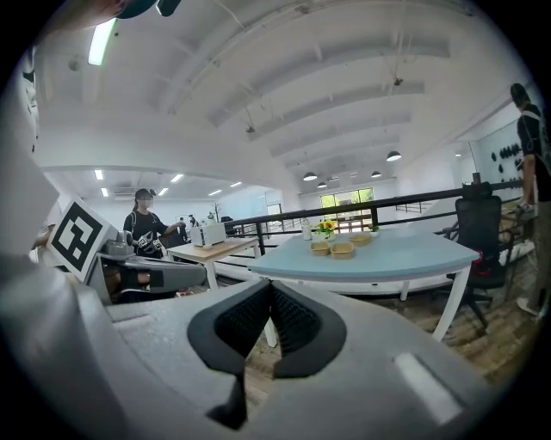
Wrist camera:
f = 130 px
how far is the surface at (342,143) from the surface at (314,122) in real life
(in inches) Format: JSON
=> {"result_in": 63.7}
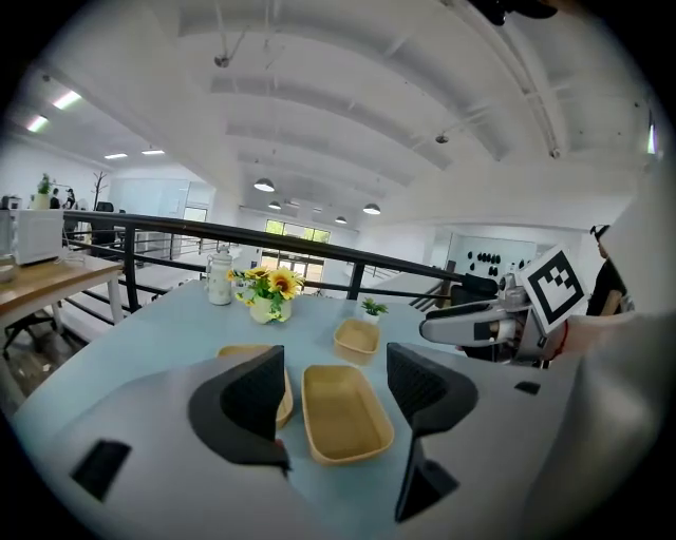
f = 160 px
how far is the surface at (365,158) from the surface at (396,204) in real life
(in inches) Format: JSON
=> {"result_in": 79.1}
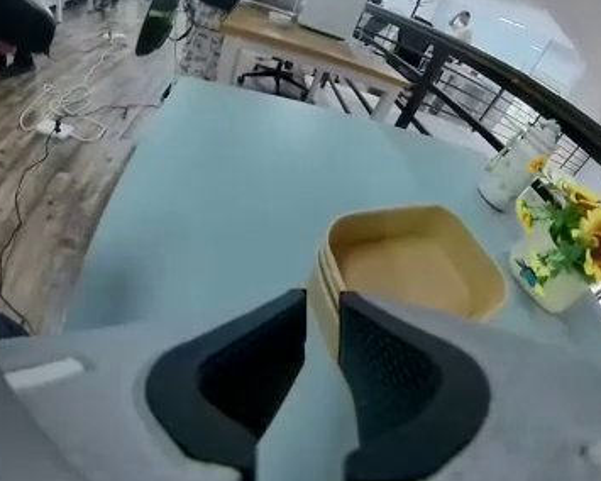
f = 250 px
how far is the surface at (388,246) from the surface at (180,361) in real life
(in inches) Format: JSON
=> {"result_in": 9.0}
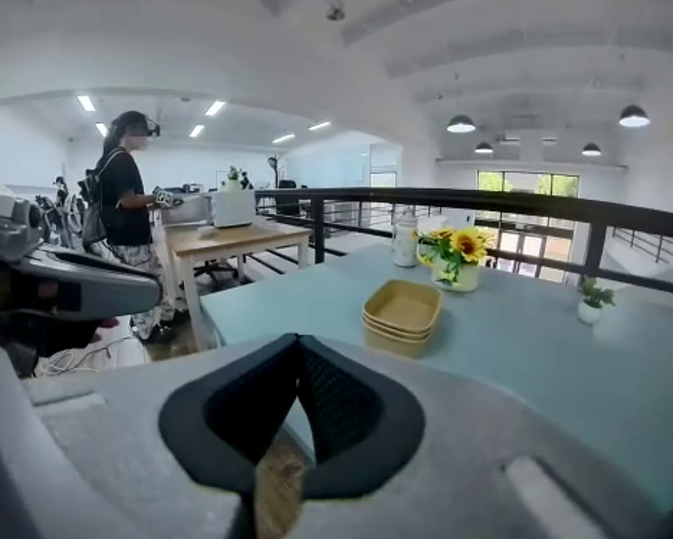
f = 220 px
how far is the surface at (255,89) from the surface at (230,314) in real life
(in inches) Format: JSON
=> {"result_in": 119.9}
